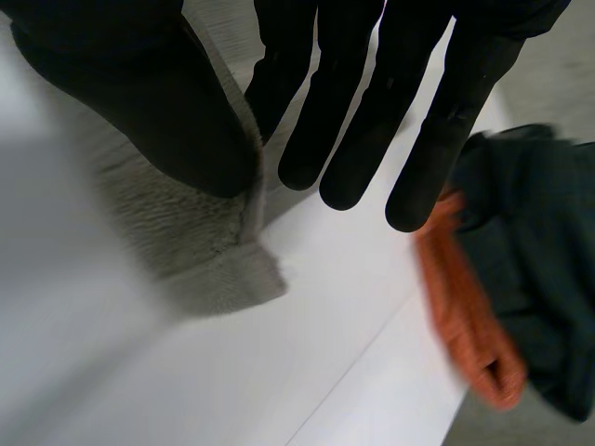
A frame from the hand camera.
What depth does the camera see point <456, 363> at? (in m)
Somewhere near 0.348m.

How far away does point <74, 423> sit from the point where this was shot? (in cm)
I'd say 15.5cm.

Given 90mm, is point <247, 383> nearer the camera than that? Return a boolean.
False

